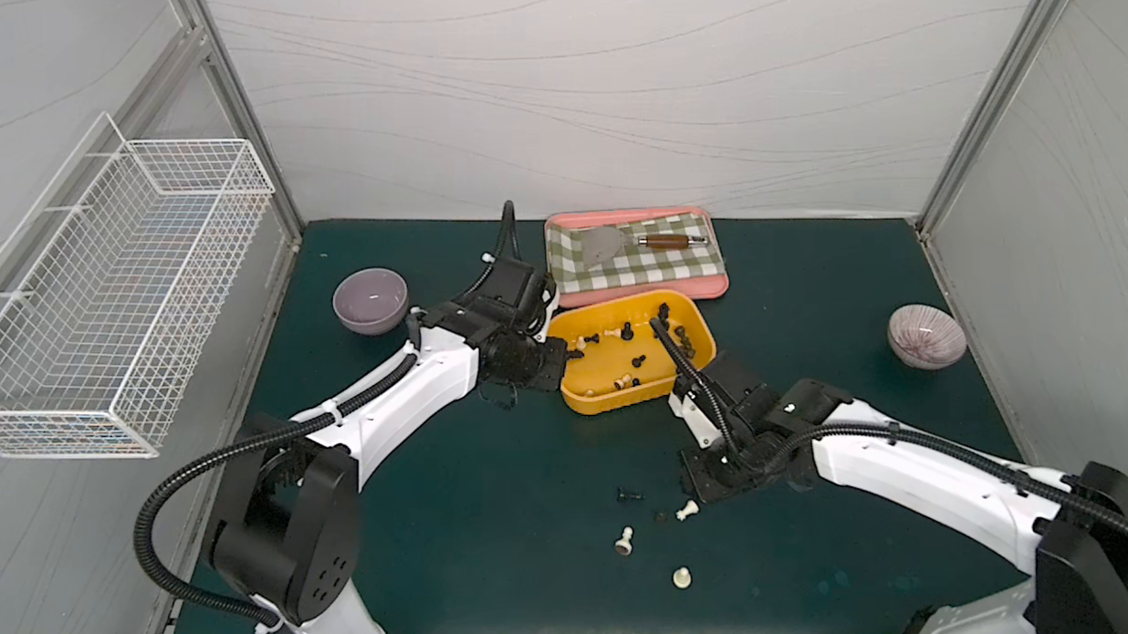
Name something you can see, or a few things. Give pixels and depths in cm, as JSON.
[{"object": "pink patterned bowl", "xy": [921, 336], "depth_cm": 106.0}, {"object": "purple bowl", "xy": [372, 300], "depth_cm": 107.8}, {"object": "white wire basket", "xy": [85, 327], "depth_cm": 69.6}, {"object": "spatula with wooden handle", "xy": [599, 244], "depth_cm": 119.2}]
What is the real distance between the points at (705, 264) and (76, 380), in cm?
88.1
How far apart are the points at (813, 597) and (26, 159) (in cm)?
101.2
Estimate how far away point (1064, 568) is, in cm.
42.0
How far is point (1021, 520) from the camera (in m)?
0.46
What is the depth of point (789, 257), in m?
1.19
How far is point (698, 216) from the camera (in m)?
1.24
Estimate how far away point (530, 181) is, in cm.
119.3
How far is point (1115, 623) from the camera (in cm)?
42.7
